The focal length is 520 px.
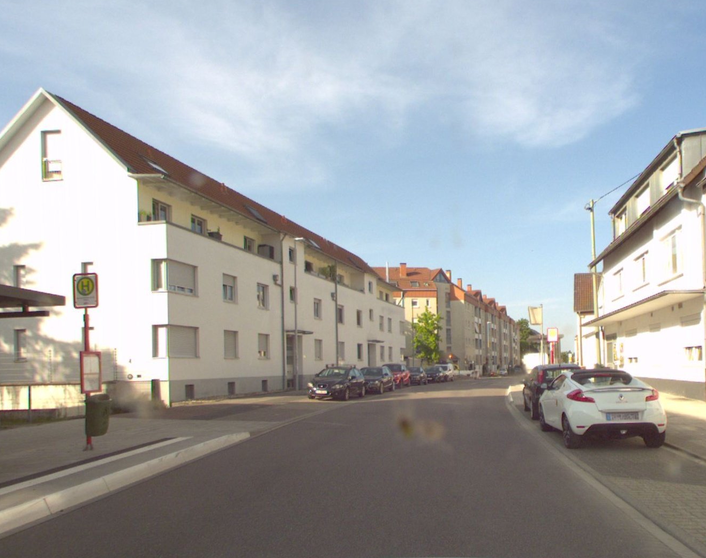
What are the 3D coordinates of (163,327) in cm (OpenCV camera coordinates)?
(-779, 215, 2297)

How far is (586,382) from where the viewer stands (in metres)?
9.01

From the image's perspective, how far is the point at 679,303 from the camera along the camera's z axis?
16.2m

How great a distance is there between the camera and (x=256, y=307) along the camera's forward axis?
29108mm

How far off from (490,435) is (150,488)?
257 inches

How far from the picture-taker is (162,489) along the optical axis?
21.8 feet

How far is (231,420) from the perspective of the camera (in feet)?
47.6

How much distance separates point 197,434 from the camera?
1092cm

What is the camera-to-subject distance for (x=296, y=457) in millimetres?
8515

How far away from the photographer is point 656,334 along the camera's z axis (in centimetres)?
1845

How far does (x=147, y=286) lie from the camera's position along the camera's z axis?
23256mm

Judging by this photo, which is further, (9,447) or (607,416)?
(9,447)

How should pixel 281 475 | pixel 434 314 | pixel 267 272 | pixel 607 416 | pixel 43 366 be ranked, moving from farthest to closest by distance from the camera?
1. pixel 434 314
2. pixel 267 272
3. pixel 43 366
4. pixel 607 416
5. pixel 281 475

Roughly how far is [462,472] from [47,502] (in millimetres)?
4926

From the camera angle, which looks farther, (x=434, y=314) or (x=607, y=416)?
(x=434, y=314)

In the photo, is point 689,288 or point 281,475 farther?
point 689,288

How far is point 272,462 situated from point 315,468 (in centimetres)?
103

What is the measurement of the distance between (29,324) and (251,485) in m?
21.5

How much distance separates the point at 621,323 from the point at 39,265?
1020 inches

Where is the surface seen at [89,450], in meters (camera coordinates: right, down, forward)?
(-4.59, 3.02, 9.49)

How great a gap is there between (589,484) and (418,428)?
6327mm

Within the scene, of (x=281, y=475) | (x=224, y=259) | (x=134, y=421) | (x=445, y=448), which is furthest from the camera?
(x=224, y=259)

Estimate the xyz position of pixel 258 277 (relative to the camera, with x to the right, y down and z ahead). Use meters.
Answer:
(-4.95, 0.03, 29.60)
